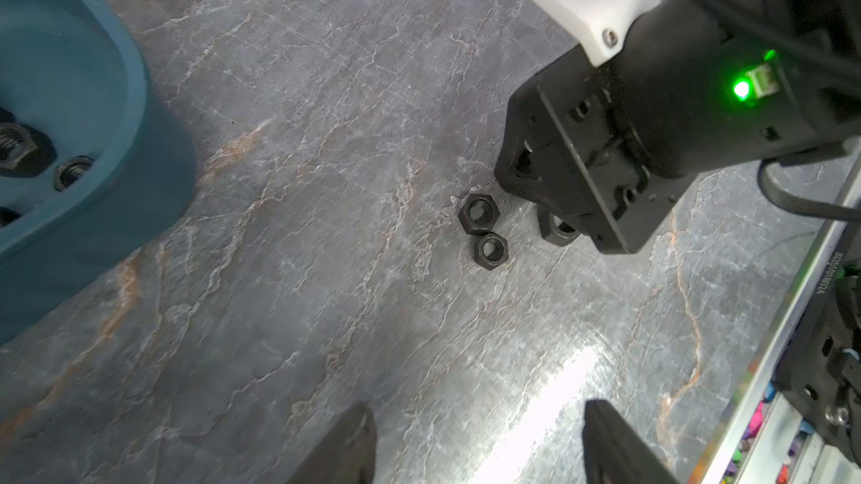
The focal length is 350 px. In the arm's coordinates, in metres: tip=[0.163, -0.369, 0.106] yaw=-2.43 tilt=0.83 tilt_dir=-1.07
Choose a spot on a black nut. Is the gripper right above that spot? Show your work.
Black nut: at (479, 211)
Where the gripper would land: (434, 386)
Offset right in the picture: about 0.022 m
Offset up in the picture: about 0.089 m
Picture right, in the arm's axes = (cos(yaw), sin(yaw)) = (cos(-2.43), sin(-2.43)) = (-0.757, -0.653)
Picture up, in the arm's axes = (-sin(yaw), cos(yaw)) = (0.653, -0.757)
Move = offset right * picture right + offset up * picture up = 0.022 * (-0.757, -0.653) + 0.089 * (0.653, -0.757) = (0.041, -0.082) m
Goal = tip + move = (0.163, -0.369) + (0.041, -0.082) = (0.204, -0.451) m
Distance to move = sqrt(0.041^2 + (-0.082)^2) = 0.092 m
Lined up (within 0.02 m)? 0.092 >= 0.02, so no
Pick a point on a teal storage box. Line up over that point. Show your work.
Teal storage box: at (84, 93)
Where the gripper would land: (434, 386)
Offset right in the picture: about -0.185 m
Offset up in the picture: about 0.132 m
Picture right, in the arm's axes = (cos(yaw), sin(yaw)) = (cos(-2.43), sin(-2.43)) = (-0.757, -0.653)
Picture up, in the arm's axes = (-sin(yaw), cos(yaw)) = (0.653, -0.757)
Move = offset right * picture right + offset up * picture up = -0.185 * (-0.757, -0.653) + 0.132 * (0.653, -0.757) = (0.226, 0.021) m
Goal = tip + move = (0.163, -0.369) + (0.226, 0.021) = (0.389, -0.348) m
Distance to move = sqrt(0.226^2 + 0.021^2) = 0.227 m
Lined up before the move (within 0.02 m)? 0.227 >= 0.02, so no
